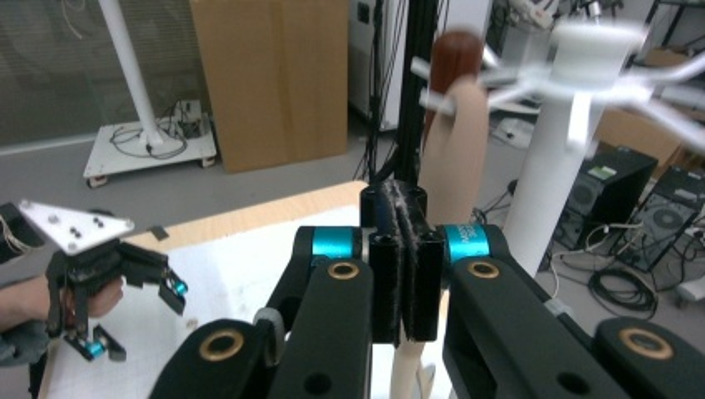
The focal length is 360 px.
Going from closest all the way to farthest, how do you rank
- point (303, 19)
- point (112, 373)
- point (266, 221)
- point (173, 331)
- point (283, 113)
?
1. point (112, 373)
2. point (173, 331)
3. point (266, 221)
4. point (303, 19)
5. point (283, 113)

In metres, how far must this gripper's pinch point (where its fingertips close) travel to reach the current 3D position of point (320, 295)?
0.054

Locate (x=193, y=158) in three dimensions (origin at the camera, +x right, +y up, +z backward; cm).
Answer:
(-88.4, 22.1, -200.2)

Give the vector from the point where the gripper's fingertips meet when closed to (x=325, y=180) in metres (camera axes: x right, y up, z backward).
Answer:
(-0.162, 0.106, -1.880)

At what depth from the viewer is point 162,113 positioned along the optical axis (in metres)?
2.396

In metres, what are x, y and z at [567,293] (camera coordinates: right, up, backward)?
(0.834, -0.369, -1.394)

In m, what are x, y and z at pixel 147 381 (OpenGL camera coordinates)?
(-0.259, -0.230, -0.451)

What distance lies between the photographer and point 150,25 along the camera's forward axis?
2.116 meters

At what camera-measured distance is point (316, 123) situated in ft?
6.827

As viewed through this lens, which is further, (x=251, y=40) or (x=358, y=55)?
(x=358, y=55)

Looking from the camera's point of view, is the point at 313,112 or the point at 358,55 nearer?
the point at 313,112

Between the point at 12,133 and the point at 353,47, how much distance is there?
213.4 centimetres

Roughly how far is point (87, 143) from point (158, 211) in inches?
41.07

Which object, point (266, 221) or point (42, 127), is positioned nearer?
point (266, 221)

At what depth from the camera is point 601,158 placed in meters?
1.528

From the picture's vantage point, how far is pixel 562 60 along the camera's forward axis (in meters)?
0.120

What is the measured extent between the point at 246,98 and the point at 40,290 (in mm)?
1595

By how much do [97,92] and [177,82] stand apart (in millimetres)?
472

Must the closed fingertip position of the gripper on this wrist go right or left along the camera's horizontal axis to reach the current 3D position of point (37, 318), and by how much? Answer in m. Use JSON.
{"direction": "left", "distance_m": 0.364}

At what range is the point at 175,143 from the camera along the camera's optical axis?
2119 millimetres

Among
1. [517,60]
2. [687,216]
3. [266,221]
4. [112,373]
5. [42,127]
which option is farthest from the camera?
[517,60]

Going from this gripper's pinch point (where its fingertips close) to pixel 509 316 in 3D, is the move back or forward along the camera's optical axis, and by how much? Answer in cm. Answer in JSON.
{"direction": "back", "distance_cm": 5.7}

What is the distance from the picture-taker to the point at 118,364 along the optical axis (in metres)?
0.470

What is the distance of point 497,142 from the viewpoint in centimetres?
245.7

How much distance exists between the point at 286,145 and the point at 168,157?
0.650 metres

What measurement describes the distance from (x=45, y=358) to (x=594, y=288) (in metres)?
1.644

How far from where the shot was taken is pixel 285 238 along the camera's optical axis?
2.209ft
